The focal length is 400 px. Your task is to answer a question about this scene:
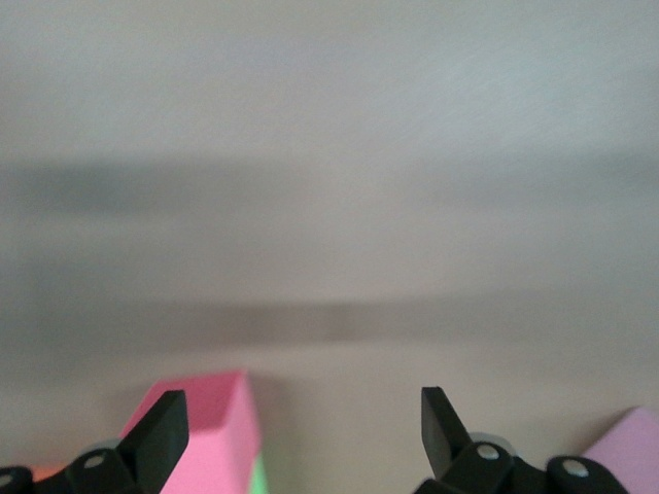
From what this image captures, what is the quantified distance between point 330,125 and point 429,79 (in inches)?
2.37

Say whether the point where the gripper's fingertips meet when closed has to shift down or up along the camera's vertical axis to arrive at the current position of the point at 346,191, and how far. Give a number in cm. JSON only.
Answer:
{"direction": "up", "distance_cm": 9.3}

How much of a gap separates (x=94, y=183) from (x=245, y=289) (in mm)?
106

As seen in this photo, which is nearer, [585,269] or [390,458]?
[585,269]

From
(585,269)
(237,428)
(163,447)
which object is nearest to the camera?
(163,447)

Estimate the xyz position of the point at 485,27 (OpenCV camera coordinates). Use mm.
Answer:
(83, -119, 213)

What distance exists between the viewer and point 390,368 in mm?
266

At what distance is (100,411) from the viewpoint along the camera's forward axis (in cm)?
26.8

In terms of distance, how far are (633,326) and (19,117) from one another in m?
0.396

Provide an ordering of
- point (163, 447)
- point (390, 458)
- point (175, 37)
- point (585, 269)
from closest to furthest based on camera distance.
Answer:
point (163, 447) < point (175, 37) < point (585, 269) < point (390, 458)

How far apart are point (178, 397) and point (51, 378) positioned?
0.179 m

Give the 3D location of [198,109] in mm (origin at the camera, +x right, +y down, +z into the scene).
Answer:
(-74, -77, 219)

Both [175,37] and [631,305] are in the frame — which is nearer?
[175,37]

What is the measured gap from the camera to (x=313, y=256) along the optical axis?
244 millimetres

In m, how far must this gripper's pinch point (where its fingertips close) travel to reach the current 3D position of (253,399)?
0.121

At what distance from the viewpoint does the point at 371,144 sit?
0.227 meters

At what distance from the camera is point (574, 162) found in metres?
0.233

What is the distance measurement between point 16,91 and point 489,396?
342 millimetres

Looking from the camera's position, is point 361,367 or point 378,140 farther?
point 361,367

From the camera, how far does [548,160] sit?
0.233 metres

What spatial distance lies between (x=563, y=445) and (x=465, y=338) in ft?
0.389

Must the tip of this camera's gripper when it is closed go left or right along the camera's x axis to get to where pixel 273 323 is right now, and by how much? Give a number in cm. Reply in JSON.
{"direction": "left", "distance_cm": 2.7}

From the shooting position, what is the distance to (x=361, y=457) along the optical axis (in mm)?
284

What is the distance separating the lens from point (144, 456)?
115 mm

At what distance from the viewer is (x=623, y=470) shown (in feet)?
0.856

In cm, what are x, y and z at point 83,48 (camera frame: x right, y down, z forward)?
(-13.2, -10.6, 20.9)

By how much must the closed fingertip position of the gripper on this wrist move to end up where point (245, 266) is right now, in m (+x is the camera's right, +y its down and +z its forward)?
(-0.042, -0.049, 0.080)
